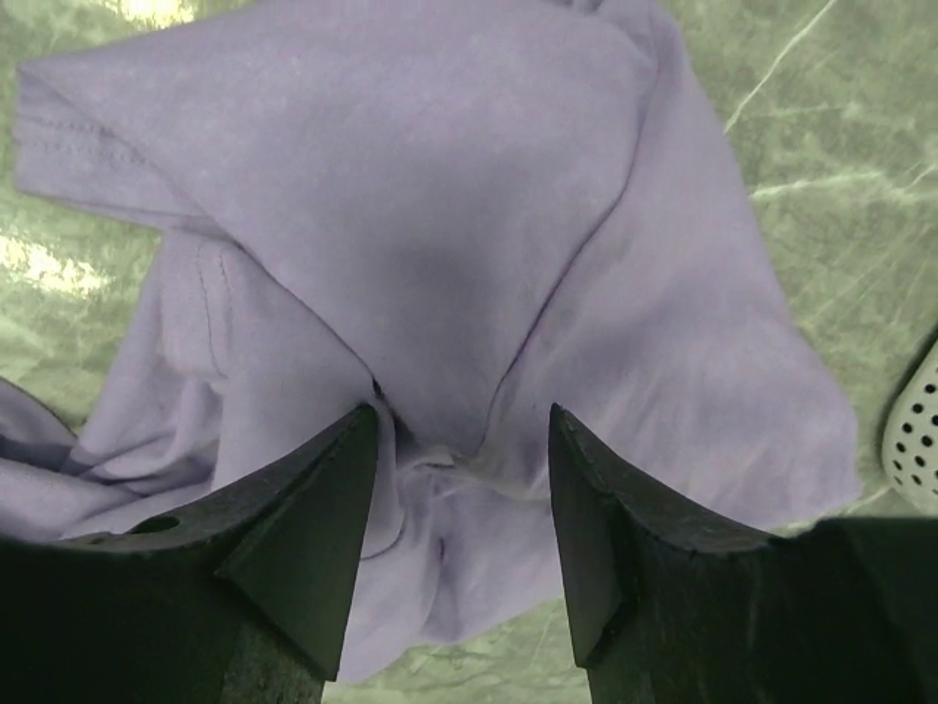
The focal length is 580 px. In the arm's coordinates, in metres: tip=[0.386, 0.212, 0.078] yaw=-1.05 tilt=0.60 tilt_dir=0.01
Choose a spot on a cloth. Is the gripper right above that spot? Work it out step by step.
Cloth: pixel (474, 206)
Going straight down, the gripper lands at: (456, 414)
Gap right in the picture ≈ 0.008 m
Gap up in the picture ≈ 0.053 m
Picture right, in the arm's axes = (cos(yaw), sin(yaw)) = (cos(-1.05), sin(-1.05)) = (0.498, -0.867)
Picture up, in the arm's axes = (-sin(yaw), cos(yaw)) = (0.867, 0.498)
Move = gap right × picture right + gap up × picture up = 0.008 × (0.498, -0.867) + 0.053 × (0.867, 0.498) = (0.050, 0.019) m
Target = tip + move = (0.386, 0.212) + (0.050, 0.019) = (0.436, 0.231) m
Distance to move = √(0.050² + 0.019²) = 0.053 m
Lined up (within 0.02 m)? 0.053 ≥ 0.02, so no
